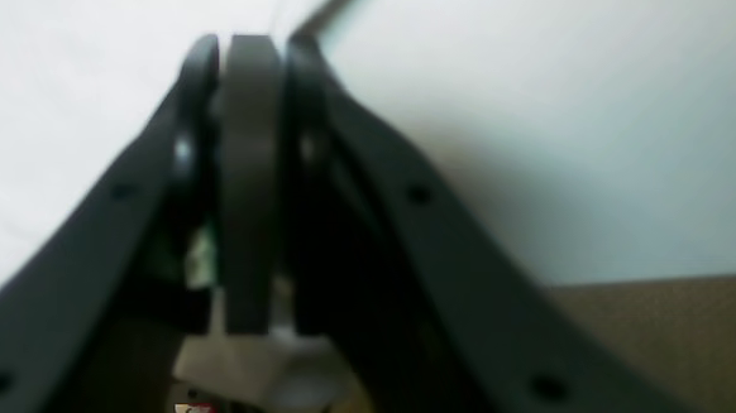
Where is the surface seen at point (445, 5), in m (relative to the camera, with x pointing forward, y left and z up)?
(0.126, -0.014, 0.037)

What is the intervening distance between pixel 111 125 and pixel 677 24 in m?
0.114

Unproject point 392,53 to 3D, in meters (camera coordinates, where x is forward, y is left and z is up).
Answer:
(0.130, -0.004, 0.029)

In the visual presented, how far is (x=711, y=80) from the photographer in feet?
0.395

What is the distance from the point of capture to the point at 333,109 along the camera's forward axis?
10.0 cm

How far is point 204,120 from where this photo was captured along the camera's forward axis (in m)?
0.096

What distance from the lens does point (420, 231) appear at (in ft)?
0.261

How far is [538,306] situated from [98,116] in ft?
0.380

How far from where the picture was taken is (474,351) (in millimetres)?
65

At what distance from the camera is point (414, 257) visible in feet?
0.247

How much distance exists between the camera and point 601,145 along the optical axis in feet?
0.417

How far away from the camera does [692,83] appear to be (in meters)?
0.121

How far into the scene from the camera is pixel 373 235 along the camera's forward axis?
0.083 m

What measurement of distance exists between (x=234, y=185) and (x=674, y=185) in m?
0.079

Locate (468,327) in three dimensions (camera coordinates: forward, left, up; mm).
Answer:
(67, -9, -11)
